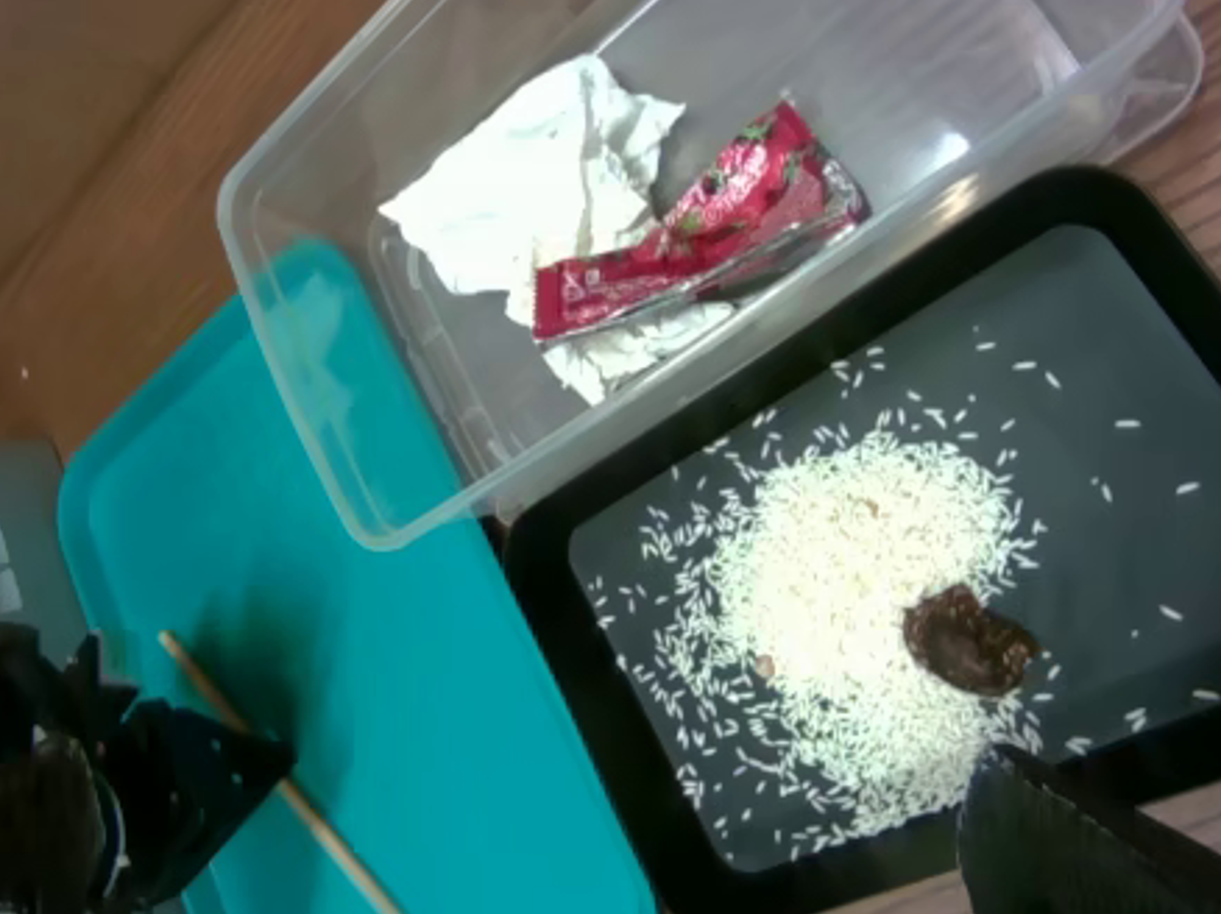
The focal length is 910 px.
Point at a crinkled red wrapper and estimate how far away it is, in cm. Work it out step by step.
Position in the image: (776, 193)
Edges: (564, 339), (830, 156)
Apparent size = sqrt((830 - 564)^2 + (339 - 156)^2) = 323 px
Real size ≈ 12.3 cm
Distance = focal length * real size / apparent size = 910 * 12.3 / 323 = 34.7 cm
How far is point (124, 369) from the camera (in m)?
0.596
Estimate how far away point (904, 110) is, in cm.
34.1
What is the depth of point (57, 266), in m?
0.636
